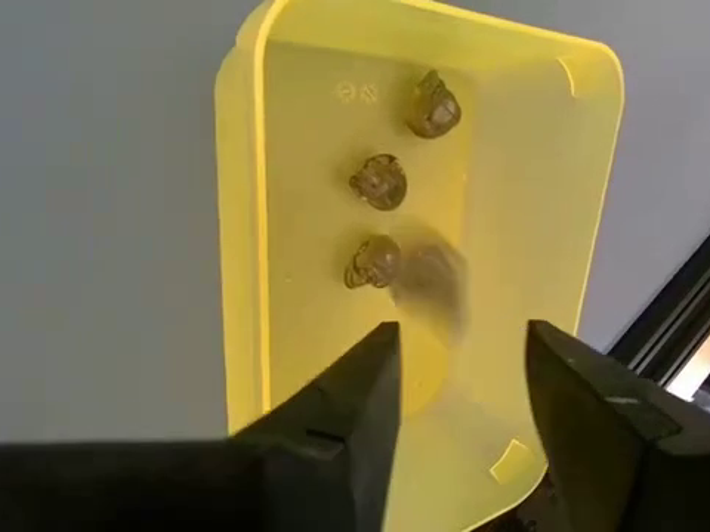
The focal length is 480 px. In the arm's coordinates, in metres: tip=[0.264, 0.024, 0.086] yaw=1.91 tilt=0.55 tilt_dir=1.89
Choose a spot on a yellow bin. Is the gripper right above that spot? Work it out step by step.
Yellow bin: at (543, 178)
Spot straight below the gripper: (320, 235)
Gap right in the image: about 0.080 m
Gap up in the image: about 0.022 m
Image right, in the arm's axes = (cos(yaw), sin(yaw)) = (cos(1.91), sin(1.91)) = (-0.333, 0.943)
Image up, in the arm's axes = (-sin(yaw), cos(yaw)) = (-0.943, -0.333)
Move = gap right * image right + gap up * image up = 0.080 * (-0.333, 0.943) + 0.022 * (-0.943, -0.333) = (-0.047, 0.068) m
Goal = tip + move = (0.264, 0.024) + (-0.047, 0.068) = (0.217, 0.092) m
Length of the move = sqrt((-0.047)^2 + 0.068^2) = 0.083 m
Lined up (within 0.02 m)? 0.083 >= 0.02, so no
